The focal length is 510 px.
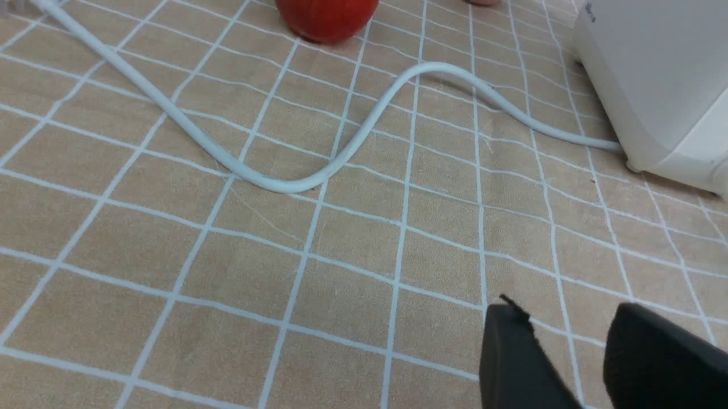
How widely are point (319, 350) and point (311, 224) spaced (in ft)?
0.218

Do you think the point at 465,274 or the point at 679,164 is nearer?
the point at 465,274

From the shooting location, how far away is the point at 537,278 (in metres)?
0.289

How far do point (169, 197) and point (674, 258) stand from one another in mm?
325

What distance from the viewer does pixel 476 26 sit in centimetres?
50.8

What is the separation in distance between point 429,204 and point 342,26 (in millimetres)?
144

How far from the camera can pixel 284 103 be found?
1.010 ft

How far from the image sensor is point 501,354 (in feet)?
0.309

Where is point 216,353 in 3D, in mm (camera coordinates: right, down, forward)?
(-56, 53, 190)

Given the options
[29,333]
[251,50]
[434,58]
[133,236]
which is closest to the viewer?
[29,333]

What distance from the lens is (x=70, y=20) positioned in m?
0.275

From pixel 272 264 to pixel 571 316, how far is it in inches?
6.45

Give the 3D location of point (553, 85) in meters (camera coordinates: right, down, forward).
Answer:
(0.174, -0.117, 0.482)

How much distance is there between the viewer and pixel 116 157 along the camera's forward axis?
0.233 metres

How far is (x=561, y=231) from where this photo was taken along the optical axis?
0.329 m

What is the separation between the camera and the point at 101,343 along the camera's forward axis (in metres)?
0.177

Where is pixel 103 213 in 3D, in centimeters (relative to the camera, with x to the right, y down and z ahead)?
(-10.8, 0.1, 21.1)

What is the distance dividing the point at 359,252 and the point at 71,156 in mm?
135

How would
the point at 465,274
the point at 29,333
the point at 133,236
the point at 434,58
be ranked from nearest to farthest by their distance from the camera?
1. the point at 29,333
2. the point at 133,236
3. the point at 465,274
4. the point at 434,58

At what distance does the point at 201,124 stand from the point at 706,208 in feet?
1.312

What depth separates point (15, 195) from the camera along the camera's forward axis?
0.202 meters

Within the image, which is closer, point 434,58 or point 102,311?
point 102,311

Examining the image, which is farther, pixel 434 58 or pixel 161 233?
pixel 434 58
